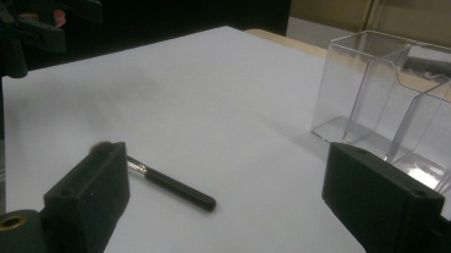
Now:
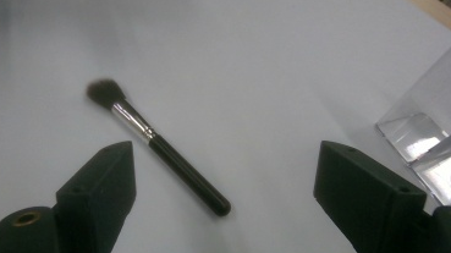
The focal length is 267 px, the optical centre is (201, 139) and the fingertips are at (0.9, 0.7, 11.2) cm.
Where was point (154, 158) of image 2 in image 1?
[151, 186]
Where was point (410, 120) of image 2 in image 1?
[334, 123]
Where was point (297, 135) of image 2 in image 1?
[255, 148]
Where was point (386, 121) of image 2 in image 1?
[316, 126]
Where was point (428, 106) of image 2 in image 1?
[341, 110]
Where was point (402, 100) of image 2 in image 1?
[318, 109]
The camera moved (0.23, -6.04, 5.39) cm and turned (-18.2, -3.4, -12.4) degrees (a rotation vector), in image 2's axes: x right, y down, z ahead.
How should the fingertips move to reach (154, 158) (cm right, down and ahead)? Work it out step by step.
Match in image 1: (151, 186)
Lens distortion: small
With the camera's turn undone = (151, 186) rotated by (18.2, 3.4, 12.4) degrees = (168, 91)
Shift in y = 91 − 158 = -67 px
Pixels from centre = 91 − 139 = -48 px
Depth = (focal length × move down − pixels from centre × move ahead) / shift = (267 × (-6.04) − (-48) × 5.39) / (-67) = (-1612.68 − (-258.72)) / (-67) = -1353.96 / (-67) = 20.2 cm
Right of the camera = (x − centre x) × depth / focal length = (154 − 201) × 20.2 / 267 = -3.6 cm
Down from the camera = (y − centre y) × depth / focal length = (158 − 139) × 20.2 / 267 = 1.4 cm
Offset = (right, down, depth) − fingertips = (-3.6, 1.4, 20.2) − (0.9, 0.7, 11.2) = (-4.5, 0.7, 9.0) cm
Between the fingers? no
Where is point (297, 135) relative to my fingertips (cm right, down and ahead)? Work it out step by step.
Match in image 1: (255, 148)
Lens distortion: small
With the camera's turn undone = (255, 148) rotated by (18.2, 3.4, 12.4) degrees = (280, 75)
Shift in y = 75 − 135 = -60 px
Pixels from centre = 75 − 139 = -64 px
Depth = (focal length × move down − pixels from centre × move ahead) / shift = (267 × (-6.04) − (-64) × 5.39) / (-60) = (-1612.68 − (-344.96)) / (-60) = -1267.72 / (-60) = 21.1 cm
Right of the camera = (x − centre x) × depth / focal length = (297 − 201) × 21.1 / 267 = 7.6 cm
Down from the camera = (y − centre y) × depth / focal length = (135 − 139) × 21.1 / 267 = -0.3 cm
Offset = (right, down, depth) − fingertips = (7.6, -0.3, 21.1) − (0.9, 0.7, 11.2) = (6.7, -1.0, 9.9) cm
Between the fingers? no
